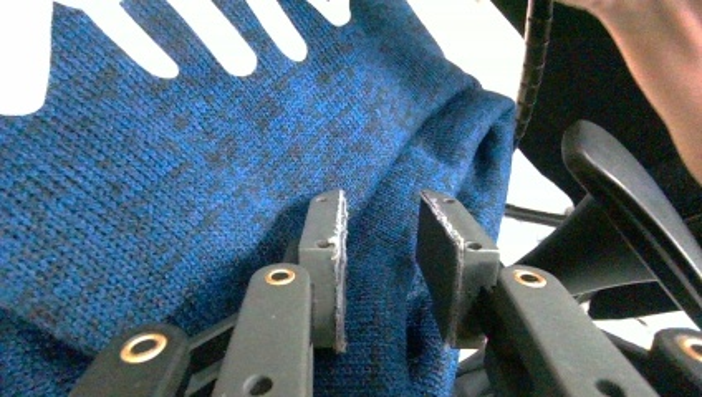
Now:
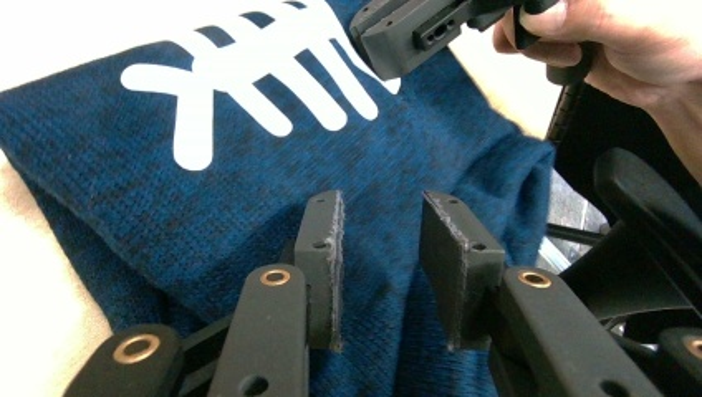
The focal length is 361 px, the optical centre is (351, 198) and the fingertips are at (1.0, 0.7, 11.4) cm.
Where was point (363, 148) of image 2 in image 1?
[281, 100]
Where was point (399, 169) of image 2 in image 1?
[328, 131]
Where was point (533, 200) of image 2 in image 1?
[493, 161]
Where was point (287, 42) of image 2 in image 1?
out of view
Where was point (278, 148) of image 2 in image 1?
[158, 94]
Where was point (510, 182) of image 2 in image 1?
[466, 144]
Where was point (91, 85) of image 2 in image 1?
out of view
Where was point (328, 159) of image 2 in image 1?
[233, 114]
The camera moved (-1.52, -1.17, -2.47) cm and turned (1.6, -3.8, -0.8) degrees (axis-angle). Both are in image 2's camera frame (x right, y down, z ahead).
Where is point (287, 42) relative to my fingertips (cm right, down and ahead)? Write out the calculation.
Same point in image 1: out of view, so can't triangulate
Depth by eye ≈ 13.8 cm
Right of the camera = (x − centre x) × depth ÷ focal length = (287 − 351) × 13.8 ÷ 361 = -2.4 cm
Down from the camera = (y − centre y) × depth ÷ focal length = (42 − 198) × 13.8 ÷ 361 = -6.0 cm
Offset = (right, down, depth) − fingertips = (-2.4, -6.0, 13.8) − (1.0, 0.7, 11.4) = (-3.4, -6.7, 2.4) cm
Between the fingers? no
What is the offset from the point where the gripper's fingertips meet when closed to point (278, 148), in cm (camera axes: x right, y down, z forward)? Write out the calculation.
Same point in image 1: (158, 94)
Lens distortion: small
Without the rotation = (158, 94) rotated by (-1.6, 3.8, 0.8) degrees = (190, 106)
Parallax in x = 190 − 278 = -88 px
Pixels from centre = 190 − 351 = -161 px
Depth = (focal length × move right − pixels from centre × move ahead) ÷ parallax = (361 × (-1.52) − (-161) × (-2.47)) ÷ (-88) = (-548.72 − 397.67) ÷ (-88) = -946.39 ÷ (-88) = 10.8 cm
Right of the camera = (x − centre x) × depth ÷ focal length = (278 − 351) × 10.8 ÷ 361 = -2.2 cm
Down from the camera = (y − centre y) × depth ÷ focal length = (148 − 198) × 10.8 ÷ 361 = -1.5 cm
Offset = (right, down, depth) − fingertips = (-2.2, -1.5, 10.8) − (1.0, 0.7, 11.4) = (-3.2, -2.2, -0.6) cm
Between the fingers? no
